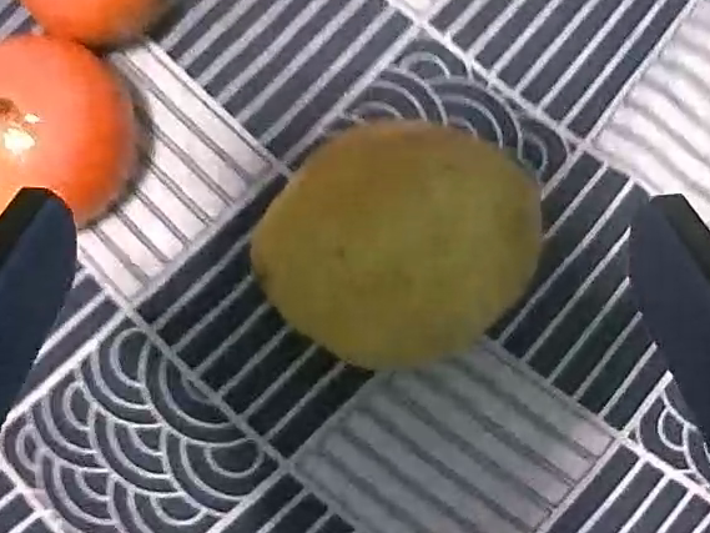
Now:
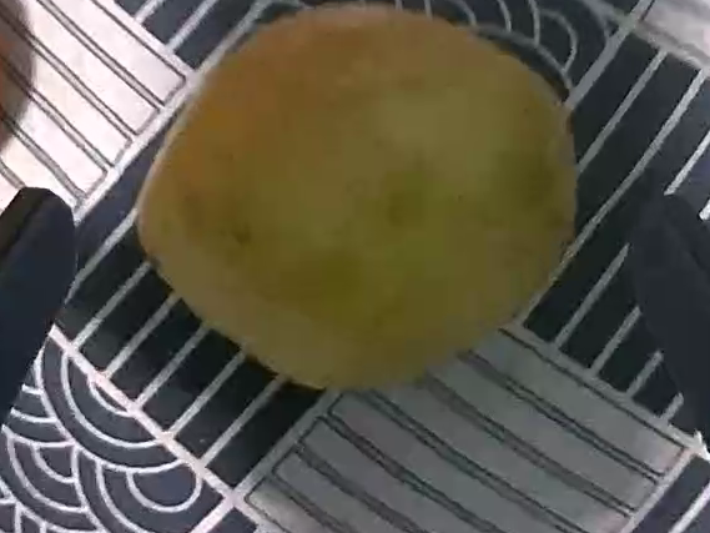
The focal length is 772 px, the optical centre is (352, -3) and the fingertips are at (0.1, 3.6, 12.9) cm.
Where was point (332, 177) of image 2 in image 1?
[391, 223]
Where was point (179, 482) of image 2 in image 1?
[245, 453]
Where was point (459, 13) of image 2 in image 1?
[467, 132]
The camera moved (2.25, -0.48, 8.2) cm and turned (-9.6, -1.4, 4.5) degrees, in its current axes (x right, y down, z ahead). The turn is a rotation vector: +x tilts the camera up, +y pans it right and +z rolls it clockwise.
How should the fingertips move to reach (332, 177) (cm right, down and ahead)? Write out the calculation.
Match in image 1: (391, 223)
Lens distortion: small
With the camera's turn undone = (391, 223) rotated by (9.6, 1.4, -4.5) degrees = (420, 84)
Parallax in y = 84 - 177 = -93 px
Pixels from centre = 84 - (-3) = 87 px
Depth = (focal length * move down - pixels from centre * move ahead) / parallax = (772 * (-0.48) - 87 * 8.2) / (-93) = (-370.56 - 713.4) / (-93) = -1083.96 / (-93) = 11.7 cm
Right of the camera = (x - centre x) * depth / focal length = (332 - 352) * 11.7 / 772 = -0.3 cm
Down from the camera = (y - centre y) * depth / focal length = (177 - (-3)) * 11.7 / 772 = 2.7 cm
Offset = (right, down, depth) - fingertips = (-0.3, 2.7, 11.7) - (0.1, 3.6, 12.9) = (-0.4, -0.9, -1.2) cm
Would the fingertips close on that exact spot? maybe
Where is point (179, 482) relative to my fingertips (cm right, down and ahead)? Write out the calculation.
Match in image 1: (245, 453)
Lens distortion: noticeable, but triangulation still works here
With the camera's turn undone = (245, 453) rotated by (9.6, 1.4, -4.5) degrees = (300, 298)
Parallax in y = 298 - 482 = -184 px
Pixels from centre = 298 - (-3) = 301 px
Depth = (focal length * move down - pixels from centre * move ahead) / parallax = (772 * (-0.48) - 301 * 8.2) / (-184) = (-370.56 - 2468.2) / (-184) = -2838.76 / (-184) = 15.4 cm
Right of the camera ~ -4.1 cm
Down from the camera ~ 11.5 cm
Offset = (right, down, depth) - fingertips = (-4.1, 11.5, 15.4) - (0.1, 3.6, 12.9) = (-4.2, 7.9, 2.5) cm
Would the fingertips close on that exact spot? no
